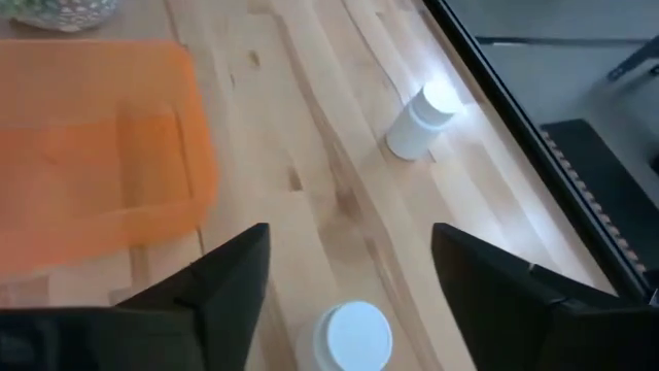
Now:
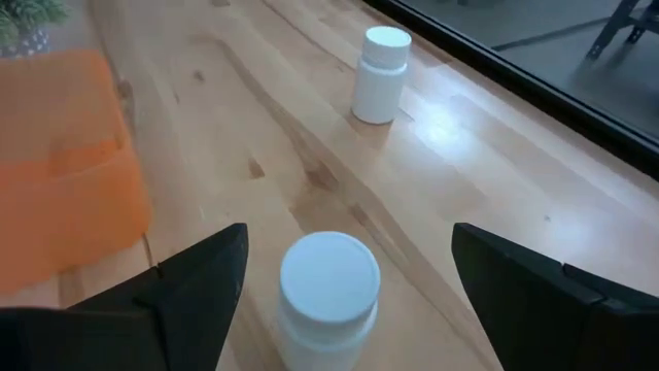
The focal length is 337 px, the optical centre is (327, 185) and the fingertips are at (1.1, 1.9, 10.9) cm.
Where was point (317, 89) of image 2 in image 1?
[360, 103]
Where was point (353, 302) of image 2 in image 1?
[372, 364]
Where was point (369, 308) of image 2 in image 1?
[380, 369]
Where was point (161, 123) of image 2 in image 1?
[216, 107]
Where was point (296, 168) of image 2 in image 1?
[328, 188]
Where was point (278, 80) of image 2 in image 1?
[326, 80]
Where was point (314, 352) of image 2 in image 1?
out of view
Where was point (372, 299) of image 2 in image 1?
[383, 363]
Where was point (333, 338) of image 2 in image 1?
out of view
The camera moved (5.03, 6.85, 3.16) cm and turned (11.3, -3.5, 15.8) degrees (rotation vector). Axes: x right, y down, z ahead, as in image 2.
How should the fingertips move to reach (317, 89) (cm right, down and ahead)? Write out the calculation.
Match in image 1: (360, 103)
Lens distortion: small
Without the rotation = (360, 103) rotated by (-11.3, 3.5, -15.8) degrees = (365, 161)
Disparity in y = 161 - 89 = 72 px
Pixels from centre = 161 - 185 = -24 px
Depth = (focal length * move down - pixels from centre * move ahead) / disparity = (337 * 6.85 - (-24) * 3.16) / 72 = (2308.45 - (-75.84)) / 72 = 2384.29 / 72 = 33.1 cm
Right of the camera = (x - centre x) * depth / focal length = (317 - 327) * 33.1 / 337 = -1.0 cm
Down from the camera = (y - centre y) * depth / focal length = (89 - 185) * 33.1 / 337 = -9.4 cm
From the fingertips = (right, down, depth) - fingertips = (-1.0, -9.4, 33.1) - (1.1, 1.9, 10.9) = (-2.1, -11.3, 22.2) cm
If I closed now, would that point be between the fingertips? no
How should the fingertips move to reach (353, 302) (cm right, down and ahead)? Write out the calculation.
Match in image 1: (372, 364)
Lens distortion: small
Without the rotation = (372, 364) rotated by (-11.3, 3.5, -15.8) degrees = (465, 437)
Disparity in y = 437 - 302 = 135 px
Pixels from centre = 437 - 185 = 252 px
Depth = (focal length * move down - pixels from centre * move ahead) / disparity = (337 * 6.85 - 252 * 3.16) / 135 = (2308.45 - 796.32) / 135 = 1512.13 / 135 = 11.2 cm
Right of the camera = (x - centre x) * depth / focal length = (353 - 327) * 11.2 / 337 = 0.9 cm
Down from the camera = (y - centre y) * depth / focal length = (302 - 185) * 11.2 / 337 = 3.9 cm
From the fingertips = (right, down, depth) - fingertips = (0.9, 3.9, 11.2) - (1.1, 1.9, 10.9) = (-0.2, 2.0, 0.3) cm
If I closed now, would that point be between the fingertips? no
